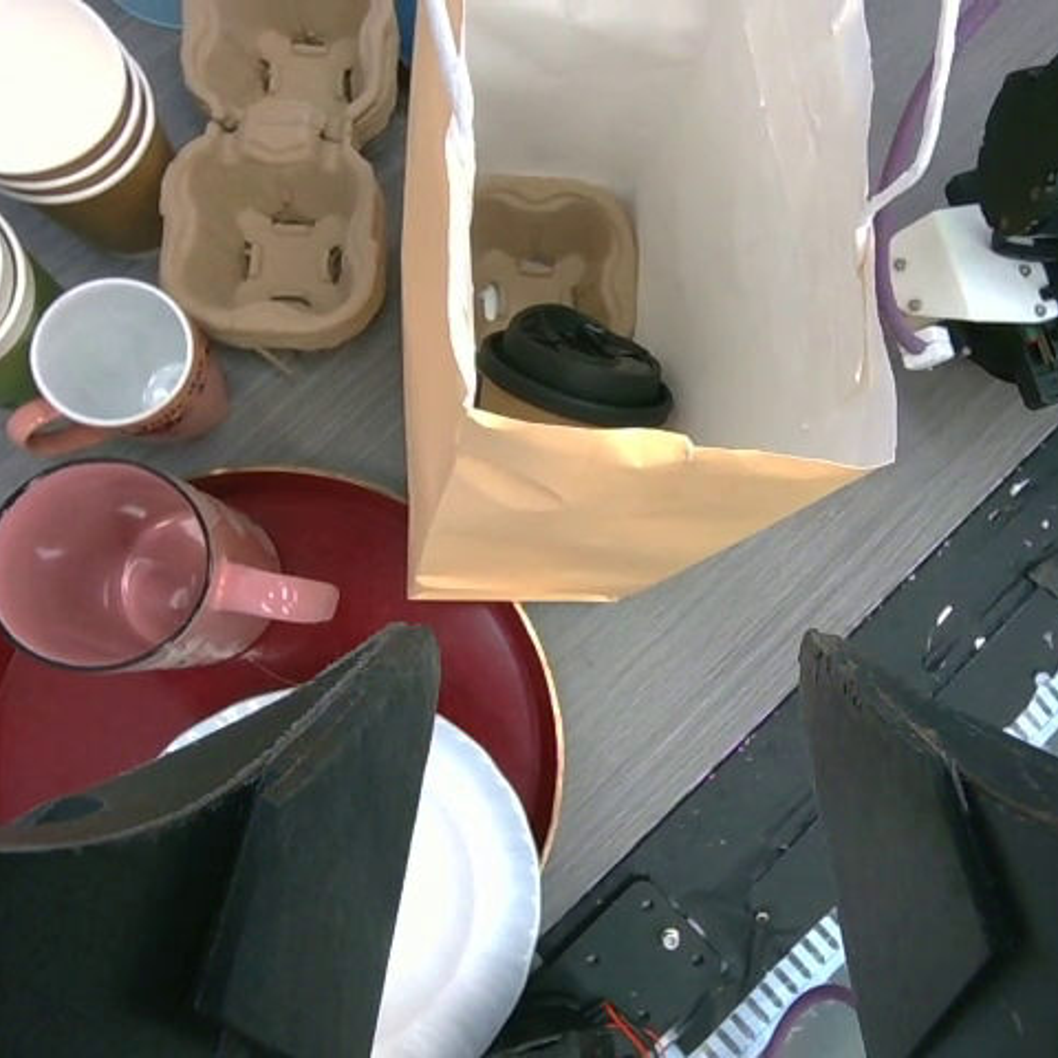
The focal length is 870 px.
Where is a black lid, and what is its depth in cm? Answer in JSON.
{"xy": [556, 358], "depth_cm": 36.2}
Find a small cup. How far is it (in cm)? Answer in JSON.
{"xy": [120, 362], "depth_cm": 42.6}
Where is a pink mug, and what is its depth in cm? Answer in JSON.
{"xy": [120, 571], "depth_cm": 44.0}
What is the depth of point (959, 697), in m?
0.506
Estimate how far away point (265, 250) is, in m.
0.463
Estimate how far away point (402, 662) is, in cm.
12.6
